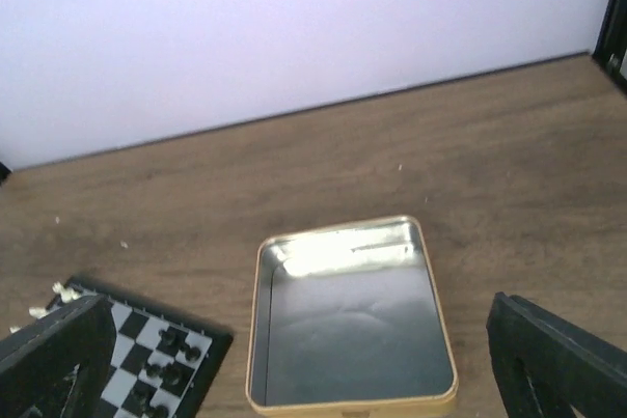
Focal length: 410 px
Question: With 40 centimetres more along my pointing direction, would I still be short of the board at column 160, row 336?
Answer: no

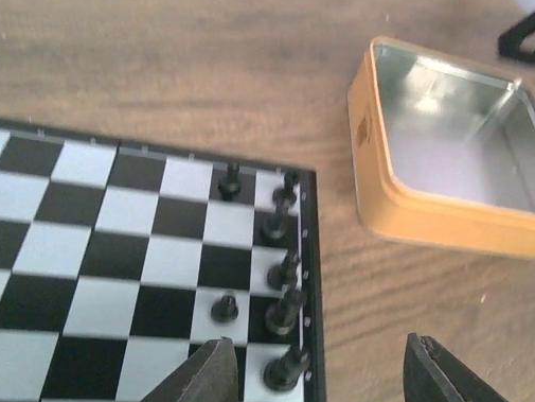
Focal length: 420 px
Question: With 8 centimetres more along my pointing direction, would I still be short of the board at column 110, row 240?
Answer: yes

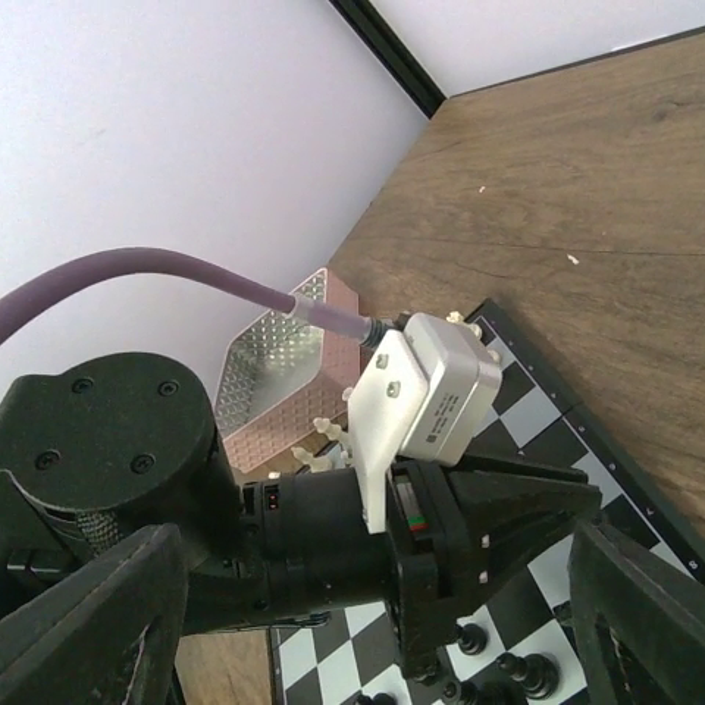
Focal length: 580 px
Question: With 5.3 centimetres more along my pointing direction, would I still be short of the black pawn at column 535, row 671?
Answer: yes

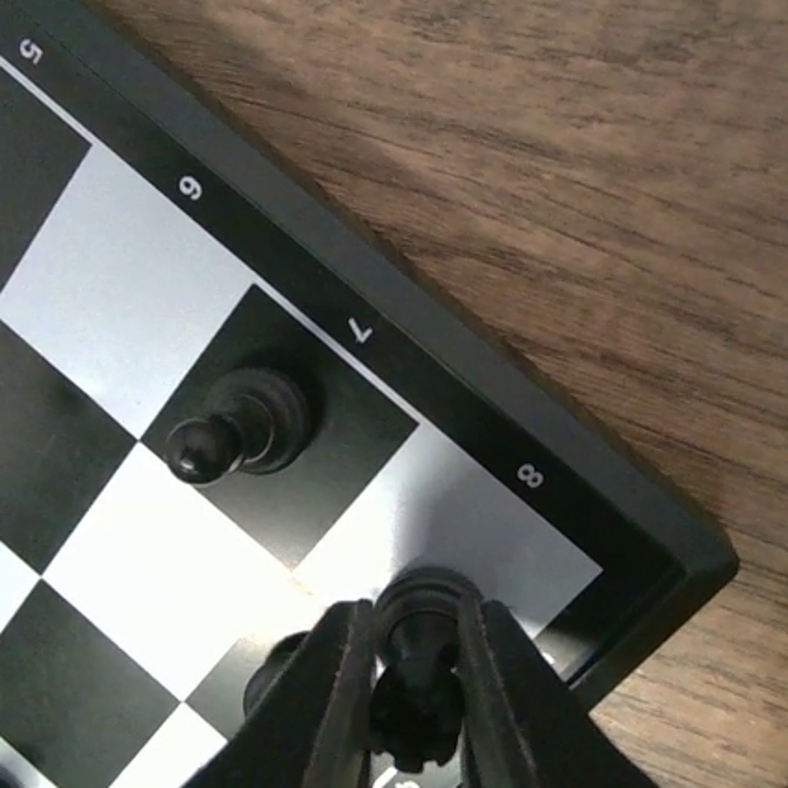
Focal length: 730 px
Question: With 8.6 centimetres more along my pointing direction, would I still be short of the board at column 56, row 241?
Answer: no

